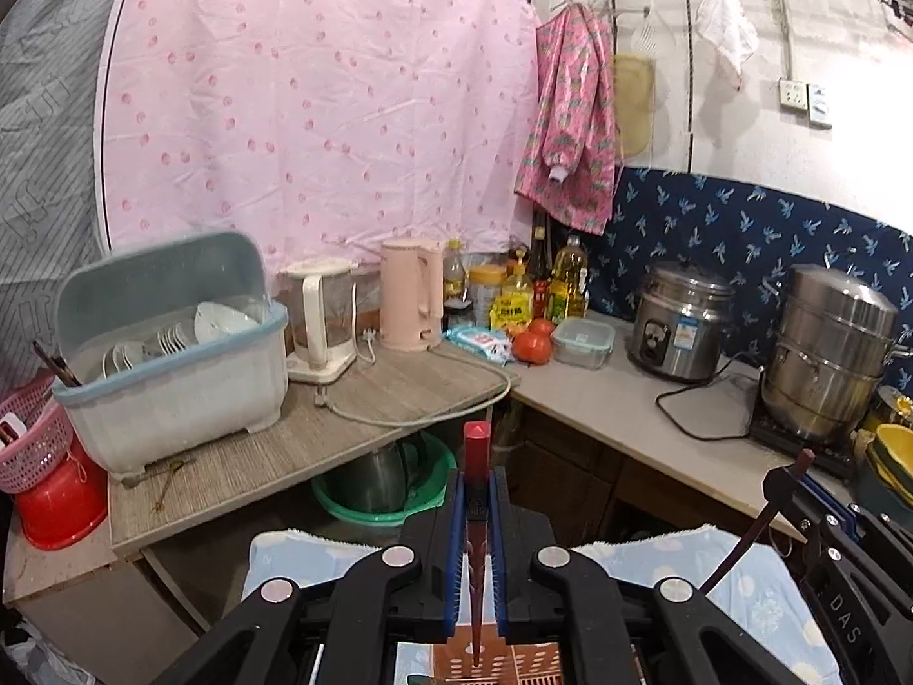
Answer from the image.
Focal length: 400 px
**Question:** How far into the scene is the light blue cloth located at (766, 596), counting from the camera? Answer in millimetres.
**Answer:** 358

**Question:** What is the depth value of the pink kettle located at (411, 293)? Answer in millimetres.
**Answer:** 845

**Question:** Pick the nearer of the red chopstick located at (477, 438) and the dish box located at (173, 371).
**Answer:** red chopstick

